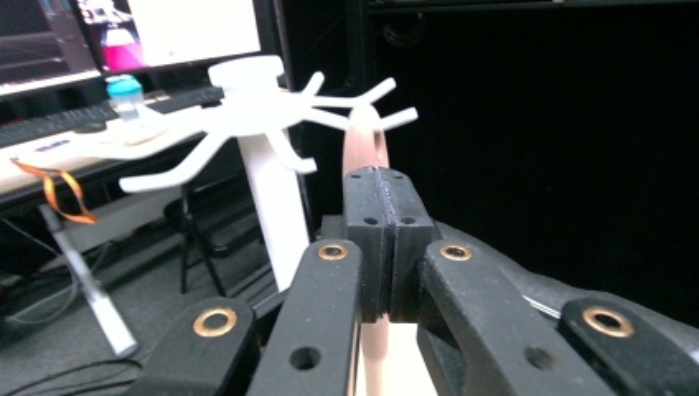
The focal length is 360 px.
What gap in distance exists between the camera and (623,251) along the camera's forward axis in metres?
1.143

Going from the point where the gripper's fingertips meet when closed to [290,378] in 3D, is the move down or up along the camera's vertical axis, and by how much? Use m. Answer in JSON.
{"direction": "down", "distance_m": 0.022}

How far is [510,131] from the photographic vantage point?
3.975 feet

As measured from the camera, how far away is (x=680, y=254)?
1.045 metres

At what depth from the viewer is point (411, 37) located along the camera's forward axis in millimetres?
1268

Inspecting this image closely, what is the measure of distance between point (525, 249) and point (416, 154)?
574 millimetres

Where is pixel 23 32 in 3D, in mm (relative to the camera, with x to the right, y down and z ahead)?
(-1056, -539, 1157)

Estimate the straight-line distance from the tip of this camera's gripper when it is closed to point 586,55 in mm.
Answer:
1137

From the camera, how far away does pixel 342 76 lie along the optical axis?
147.0 cm

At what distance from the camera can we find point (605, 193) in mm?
1095

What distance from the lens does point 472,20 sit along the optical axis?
3.695ft

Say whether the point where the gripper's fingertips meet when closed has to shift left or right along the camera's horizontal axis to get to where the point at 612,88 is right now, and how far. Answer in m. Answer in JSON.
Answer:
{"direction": "right", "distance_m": 0.704}

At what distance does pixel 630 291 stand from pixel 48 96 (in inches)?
86.71

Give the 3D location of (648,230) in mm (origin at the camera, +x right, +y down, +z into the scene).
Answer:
(899, 95, 1066)

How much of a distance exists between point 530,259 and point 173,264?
5.184 ft

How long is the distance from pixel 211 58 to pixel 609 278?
1.792 meters

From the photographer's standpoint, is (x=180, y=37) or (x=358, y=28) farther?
(x=180, y=37)

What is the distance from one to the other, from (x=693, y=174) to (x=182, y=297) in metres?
1.785

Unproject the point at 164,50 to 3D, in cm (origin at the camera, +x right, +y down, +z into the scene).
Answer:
(-75.1, -60.1, 144.3)

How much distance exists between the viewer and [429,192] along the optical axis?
1.584m

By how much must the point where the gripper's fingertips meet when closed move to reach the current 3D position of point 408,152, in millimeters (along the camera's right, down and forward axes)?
(246, -201, 1450)

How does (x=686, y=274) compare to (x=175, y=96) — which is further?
(x=175, y=96)

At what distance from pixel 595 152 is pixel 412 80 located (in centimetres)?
66.5

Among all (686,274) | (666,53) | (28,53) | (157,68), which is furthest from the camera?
(157,68)

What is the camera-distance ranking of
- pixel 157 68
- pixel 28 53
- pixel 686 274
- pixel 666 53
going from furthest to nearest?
1. pixel 157 68
2. pixel 28 53
3. pixel 686 274
4. pixel 666 53

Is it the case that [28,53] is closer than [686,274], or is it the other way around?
[686,274]

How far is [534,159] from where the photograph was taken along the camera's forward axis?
119.6cm
